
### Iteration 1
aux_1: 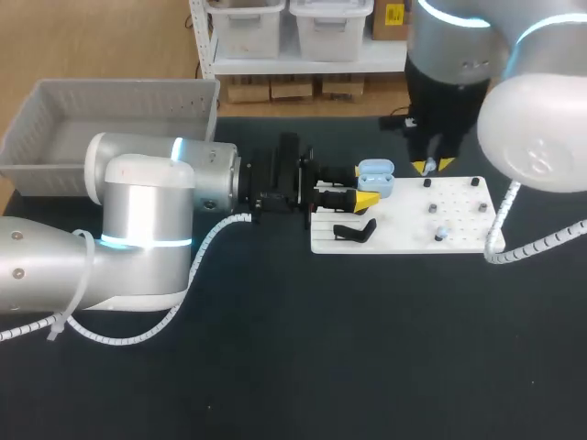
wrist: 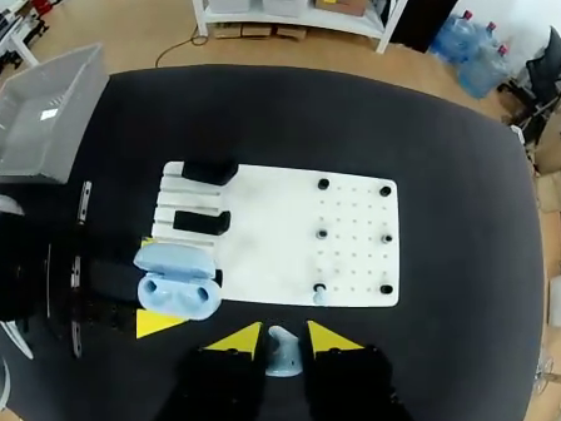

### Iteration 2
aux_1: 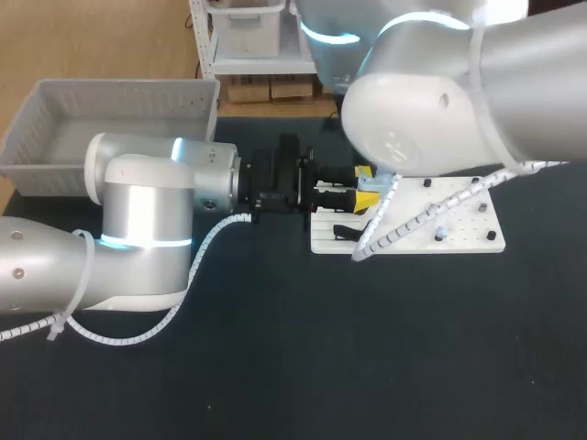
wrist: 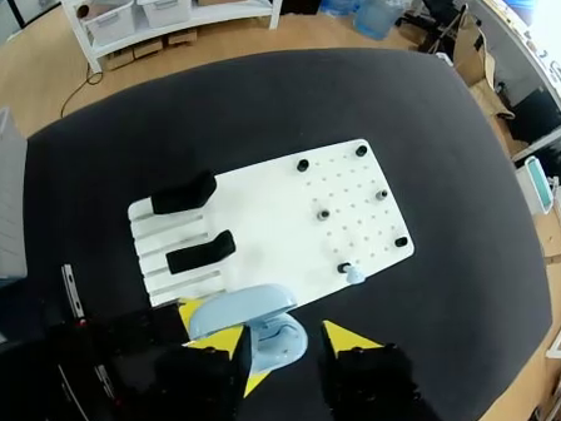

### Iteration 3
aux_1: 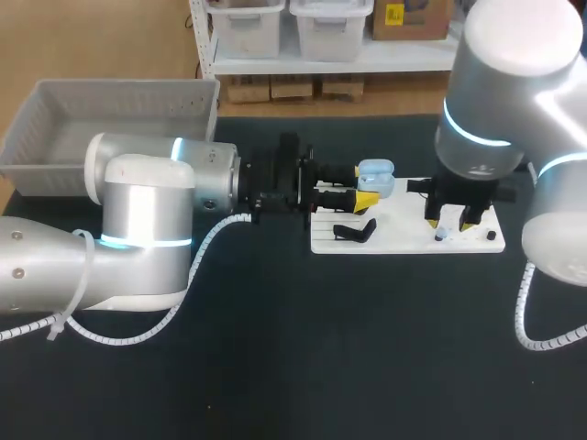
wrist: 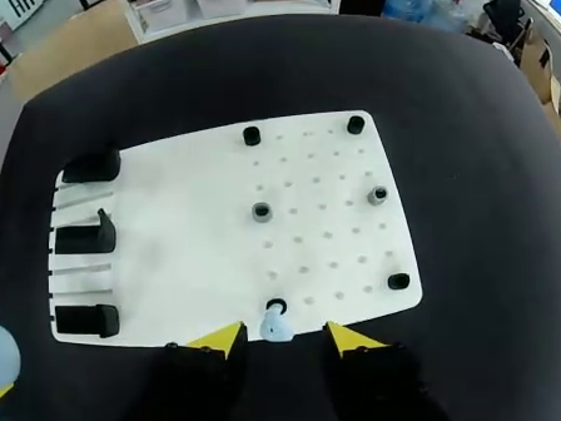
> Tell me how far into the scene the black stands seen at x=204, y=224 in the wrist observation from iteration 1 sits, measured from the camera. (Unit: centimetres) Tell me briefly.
About 27.3cm.
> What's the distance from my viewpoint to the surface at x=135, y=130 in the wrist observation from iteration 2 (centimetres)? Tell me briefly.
It's 29.0cm away.
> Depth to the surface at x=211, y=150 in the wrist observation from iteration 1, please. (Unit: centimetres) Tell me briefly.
Approximately 33.0cm.
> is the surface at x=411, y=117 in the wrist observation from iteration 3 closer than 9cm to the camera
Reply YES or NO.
NO
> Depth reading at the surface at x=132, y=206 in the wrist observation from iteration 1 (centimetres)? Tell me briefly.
That's 30.5cm.
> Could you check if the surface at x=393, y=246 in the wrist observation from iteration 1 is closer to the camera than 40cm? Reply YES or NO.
YES
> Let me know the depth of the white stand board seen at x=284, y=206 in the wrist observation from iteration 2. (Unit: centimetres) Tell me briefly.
That's 28.1cm.
